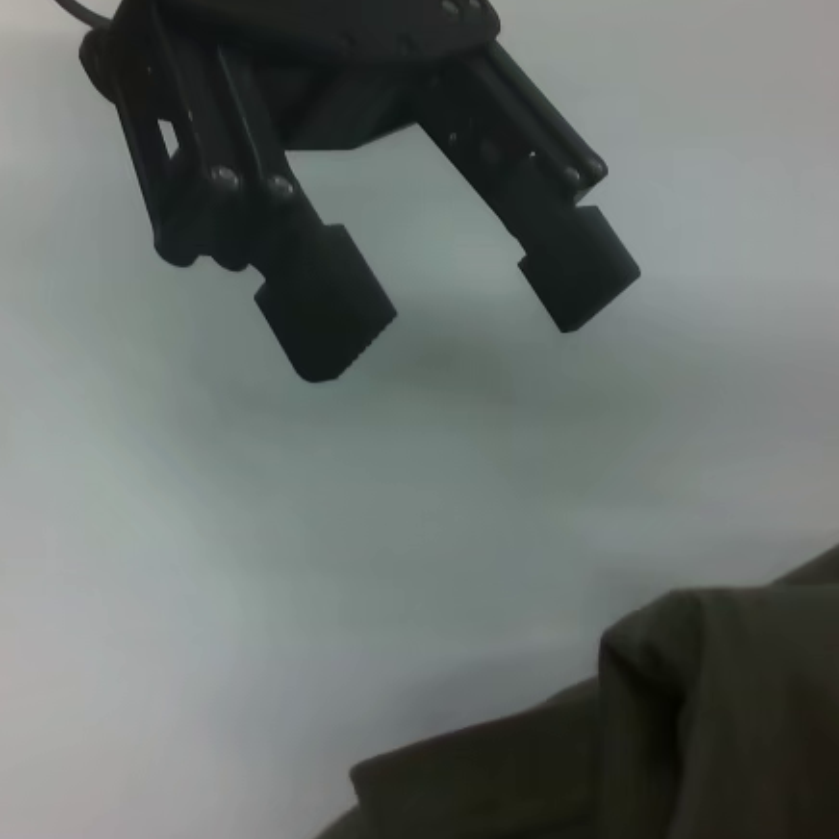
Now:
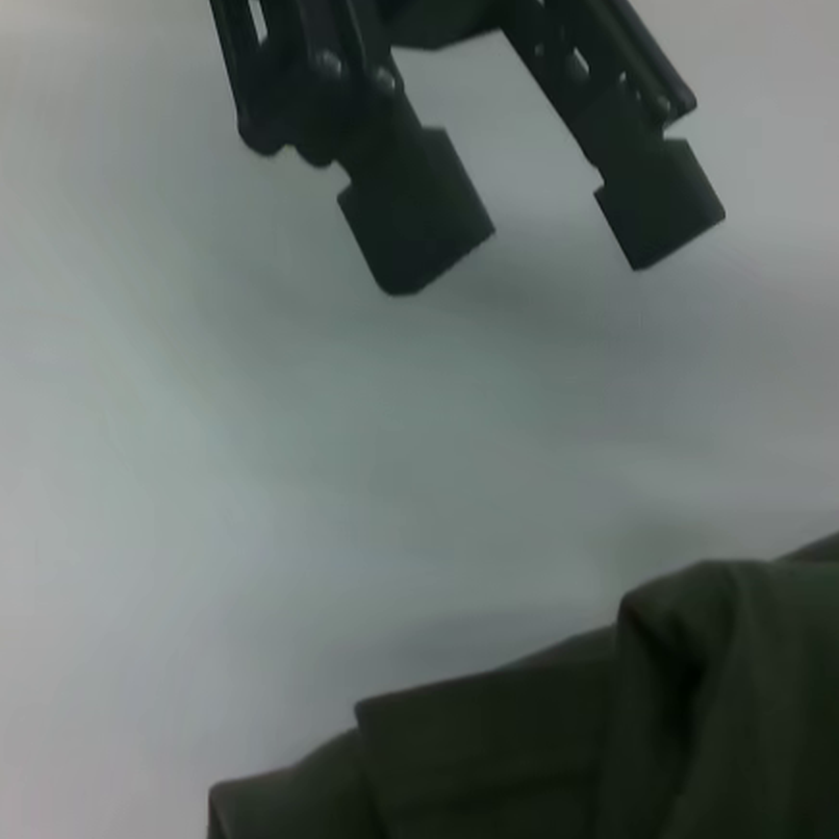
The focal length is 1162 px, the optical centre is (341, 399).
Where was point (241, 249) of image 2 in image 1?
[196, 353]
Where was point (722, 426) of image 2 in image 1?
[674, 473]
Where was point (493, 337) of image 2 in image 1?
[445, 411]
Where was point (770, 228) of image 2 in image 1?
[703, 278]
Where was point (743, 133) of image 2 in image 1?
[669, 192]
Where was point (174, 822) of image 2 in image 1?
out of view
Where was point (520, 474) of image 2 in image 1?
[482, 540]
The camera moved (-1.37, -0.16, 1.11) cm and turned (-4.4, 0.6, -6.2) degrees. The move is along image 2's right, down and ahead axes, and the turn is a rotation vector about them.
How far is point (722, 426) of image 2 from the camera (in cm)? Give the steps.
Match in image 1: (674, 473)
Lens distortion: small
Without the rotation = (674, 473) rotated by (4.4, -0.6, 6.2) degrees = (655, 418)
Disparity in x = 655 − 722 = -67 px
Pixels from centre = 655 − 341 = 314 px
Depth = (focal length × move right − pixels from centre × move ahead) ÷ disparity = (1162 × (-1.37) − 314 × 1.11) ÷ (-67) = (-1591.94 − 348.54) ÷ (-67) = -1940.48 ÷ (-67) = 29.0 cm
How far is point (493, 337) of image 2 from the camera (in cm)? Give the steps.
Match in image 1: (445, 411)
Lens distortion: small
Without the rotation = (445, 411) rotated by (4.4, -0.6, 6.2) degrees = (436, 332)
Disparity in x = 436 − 493 = -57 px
Pixels from centre = 436 − 341 = 95 px
Depth = (focal length × move right − pixels from centre × move ahead) ÷ disparity = (1162 × (-1.37) − 95 × 1.11) ÷ (-57) = (-1591.94 − 105.45) ÷ (-57) = -1697.39 ÷ (-57) = 29.8 cm
